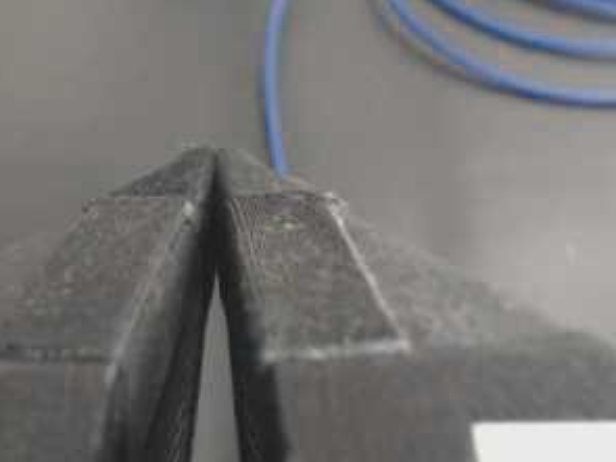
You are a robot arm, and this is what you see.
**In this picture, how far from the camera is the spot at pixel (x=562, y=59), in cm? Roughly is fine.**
53 cm

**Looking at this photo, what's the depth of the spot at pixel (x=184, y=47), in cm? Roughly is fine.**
52 cm

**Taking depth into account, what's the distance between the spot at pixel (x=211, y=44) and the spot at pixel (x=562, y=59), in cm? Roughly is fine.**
14 cm

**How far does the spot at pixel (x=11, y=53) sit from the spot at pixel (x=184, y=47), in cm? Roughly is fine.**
7 cm

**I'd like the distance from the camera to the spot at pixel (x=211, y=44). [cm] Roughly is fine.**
52 cm

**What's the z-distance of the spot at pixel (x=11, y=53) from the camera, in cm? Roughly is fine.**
51 cm

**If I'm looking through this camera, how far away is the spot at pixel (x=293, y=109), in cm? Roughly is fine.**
50 cm

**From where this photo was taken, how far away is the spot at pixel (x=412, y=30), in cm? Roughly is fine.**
54 cm

